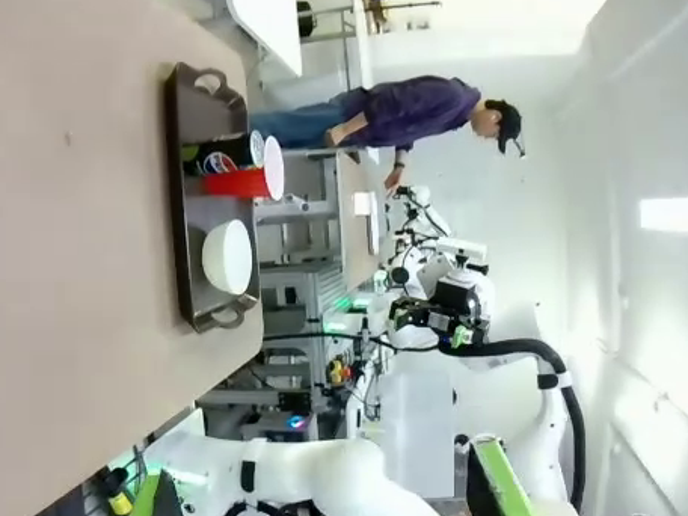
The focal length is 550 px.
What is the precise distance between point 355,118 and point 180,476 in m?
2.024

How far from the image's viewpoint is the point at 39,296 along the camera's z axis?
447 millimetres

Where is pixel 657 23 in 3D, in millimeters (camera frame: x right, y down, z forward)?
(2119, -1548, 3006)

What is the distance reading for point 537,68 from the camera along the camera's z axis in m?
4.111

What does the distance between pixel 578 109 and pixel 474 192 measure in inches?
46.51

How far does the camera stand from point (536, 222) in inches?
176.65

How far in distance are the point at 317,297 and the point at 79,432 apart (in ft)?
6.440

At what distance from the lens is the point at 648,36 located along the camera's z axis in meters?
3.155

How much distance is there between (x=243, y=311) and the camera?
92.1 centimetres

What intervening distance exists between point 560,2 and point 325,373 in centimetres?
343.0

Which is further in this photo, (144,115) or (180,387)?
(180,387)

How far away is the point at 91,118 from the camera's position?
1.749 ft

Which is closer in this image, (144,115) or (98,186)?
(98,186)

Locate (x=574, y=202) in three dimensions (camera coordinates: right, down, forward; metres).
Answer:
(1.995, -0.474, 4.444)

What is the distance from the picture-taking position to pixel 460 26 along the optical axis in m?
4.004

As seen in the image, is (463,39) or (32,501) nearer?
(32,501)

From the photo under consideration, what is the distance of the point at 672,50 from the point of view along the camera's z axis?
2.869m

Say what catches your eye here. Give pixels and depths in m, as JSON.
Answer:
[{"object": "worktop", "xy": [41, 285], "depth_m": 0.451}]
